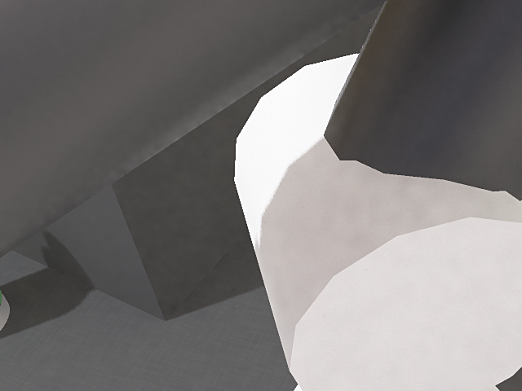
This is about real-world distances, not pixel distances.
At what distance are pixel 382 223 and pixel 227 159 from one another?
1.055ft

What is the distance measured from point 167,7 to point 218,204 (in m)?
0.397

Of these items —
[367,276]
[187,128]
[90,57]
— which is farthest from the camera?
[367,276]

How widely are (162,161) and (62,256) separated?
143mm

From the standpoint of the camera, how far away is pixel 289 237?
23.5 centimetres

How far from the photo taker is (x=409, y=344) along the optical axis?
9.18 inches

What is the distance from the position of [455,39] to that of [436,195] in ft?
0.154

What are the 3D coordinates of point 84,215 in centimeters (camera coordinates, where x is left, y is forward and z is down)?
(12.2, 47.2, 1.4)

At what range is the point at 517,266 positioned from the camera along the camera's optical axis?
22.0cm

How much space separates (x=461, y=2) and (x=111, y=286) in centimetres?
39.1

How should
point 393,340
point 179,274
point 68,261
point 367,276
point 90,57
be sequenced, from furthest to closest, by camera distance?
1. point 68,261
2. point 179,274
3. point 393,340
4. point 367,276
5. point 90,57

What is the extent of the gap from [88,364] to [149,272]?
82 millimetres

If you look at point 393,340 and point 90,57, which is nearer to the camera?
point 90,57

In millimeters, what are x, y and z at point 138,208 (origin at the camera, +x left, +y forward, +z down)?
(81, 450, 9)

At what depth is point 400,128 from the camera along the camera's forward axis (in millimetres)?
216

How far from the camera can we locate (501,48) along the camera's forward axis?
0.194 meters

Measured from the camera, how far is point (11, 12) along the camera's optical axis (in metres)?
0.126

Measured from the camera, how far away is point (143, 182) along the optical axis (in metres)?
0.448

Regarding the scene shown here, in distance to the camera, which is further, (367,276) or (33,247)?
(33,247)

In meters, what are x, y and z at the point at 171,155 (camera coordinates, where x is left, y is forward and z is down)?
(0.061, 0.464, -0.027)

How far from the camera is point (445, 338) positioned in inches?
9.27

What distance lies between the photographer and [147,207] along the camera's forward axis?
45.7cm
